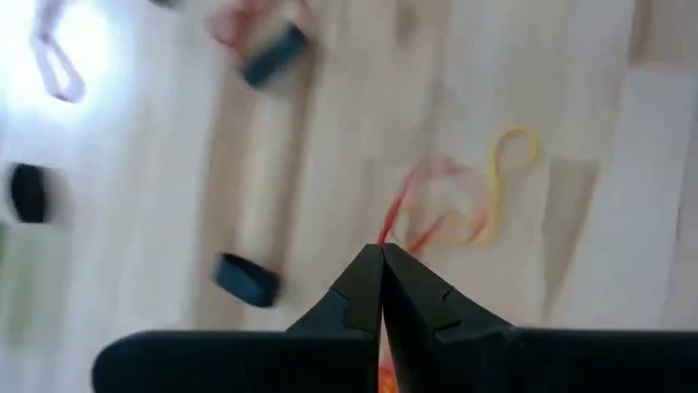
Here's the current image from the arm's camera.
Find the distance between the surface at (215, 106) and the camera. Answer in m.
0.298 metres
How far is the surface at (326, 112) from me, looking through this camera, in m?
0.280 metres
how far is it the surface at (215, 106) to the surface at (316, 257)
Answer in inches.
6.0 inches
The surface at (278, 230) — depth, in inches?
11.2 inches
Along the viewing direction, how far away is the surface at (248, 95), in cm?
29.3 centimetres
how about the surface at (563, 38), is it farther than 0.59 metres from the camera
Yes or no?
No
